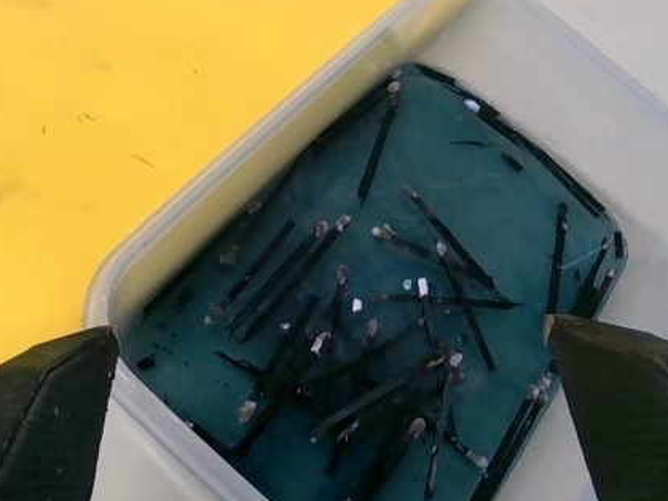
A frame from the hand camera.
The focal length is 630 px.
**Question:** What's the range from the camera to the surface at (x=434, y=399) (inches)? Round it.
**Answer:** Somewhere near 8 in.

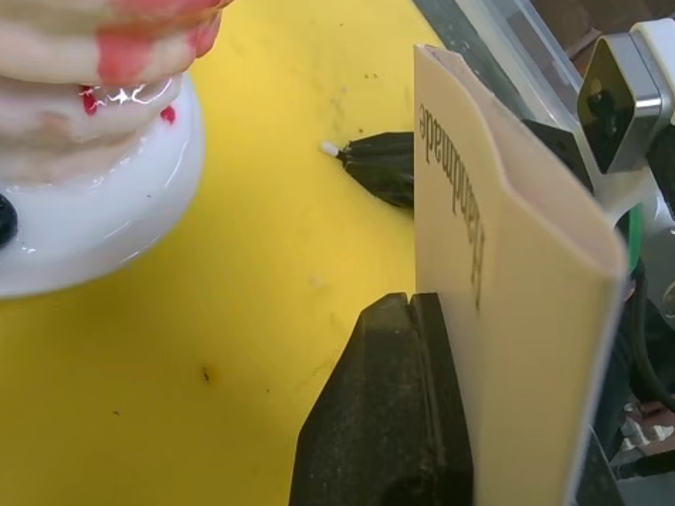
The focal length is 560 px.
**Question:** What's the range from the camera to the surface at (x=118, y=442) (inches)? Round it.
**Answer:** Somewhere near 5 in.

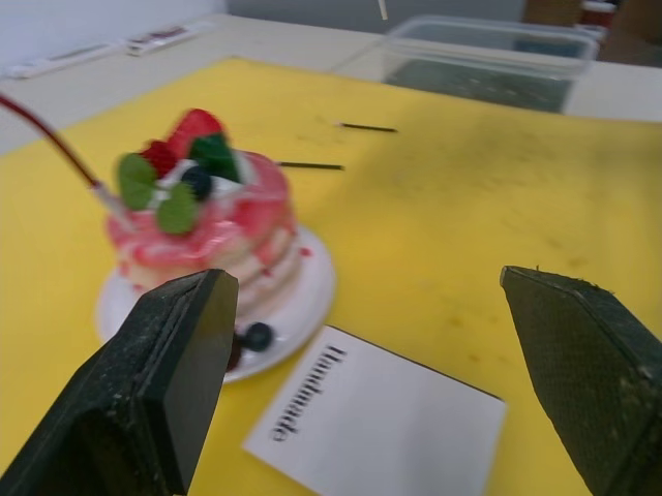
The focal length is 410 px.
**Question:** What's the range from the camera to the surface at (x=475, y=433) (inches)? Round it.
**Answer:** Somewhere near 6 in.

